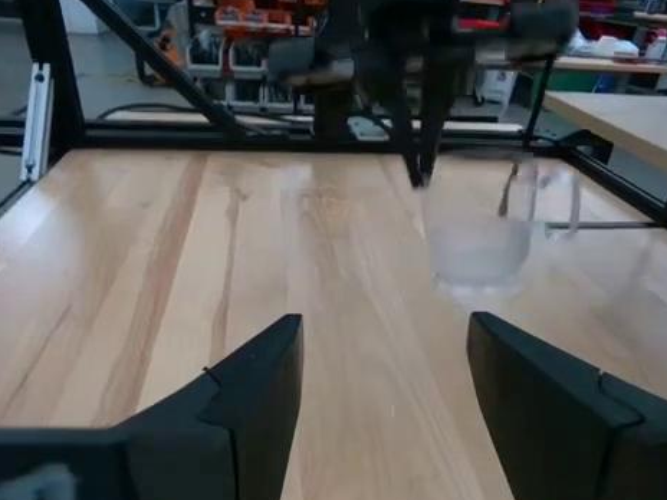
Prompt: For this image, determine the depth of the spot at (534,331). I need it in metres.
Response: 0.358 metres

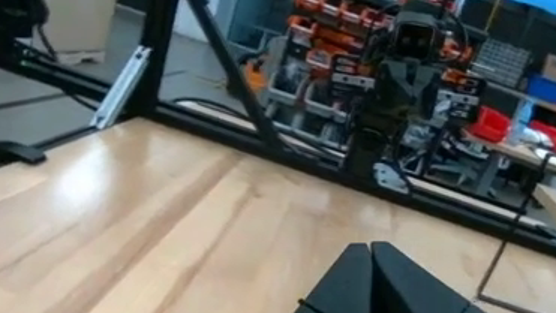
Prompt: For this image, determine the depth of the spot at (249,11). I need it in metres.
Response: 5.066 metres

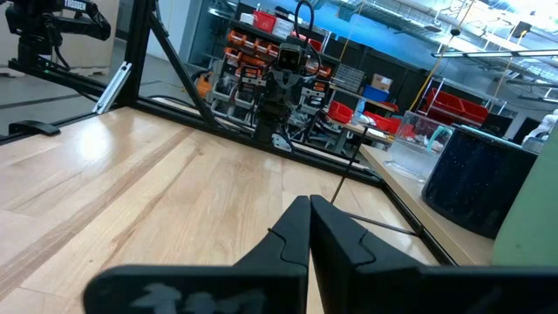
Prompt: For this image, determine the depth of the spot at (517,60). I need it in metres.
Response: 4.309 metres

